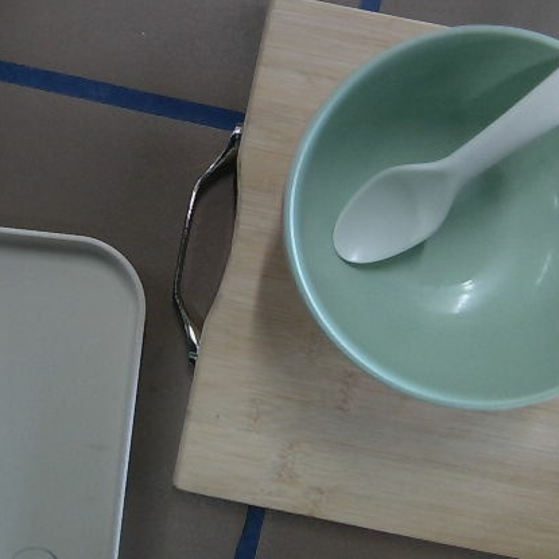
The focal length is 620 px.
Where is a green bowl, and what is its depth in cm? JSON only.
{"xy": [504, 313], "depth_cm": 25.7}
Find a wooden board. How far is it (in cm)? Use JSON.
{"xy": [291, 431], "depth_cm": 29.4}
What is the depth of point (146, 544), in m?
0.311
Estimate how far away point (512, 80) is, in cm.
24.0
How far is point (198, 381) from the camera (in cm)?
29.6
